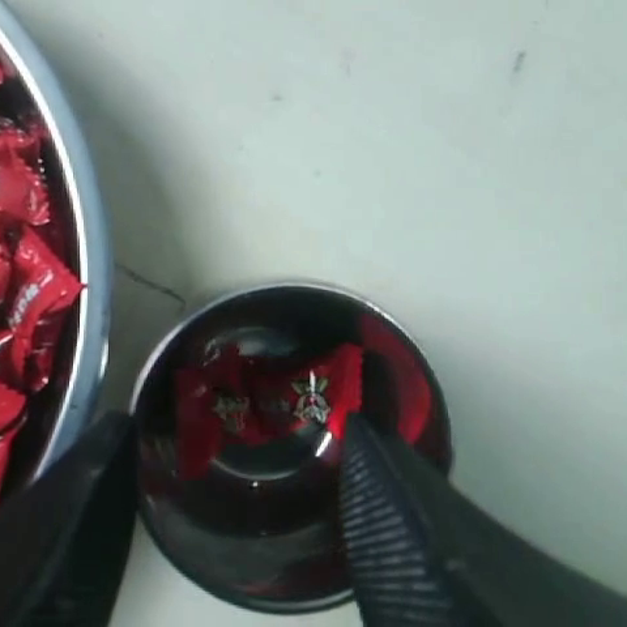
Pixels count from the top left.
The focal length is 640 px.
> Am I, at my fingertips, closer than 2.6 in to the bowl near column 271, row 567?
yes
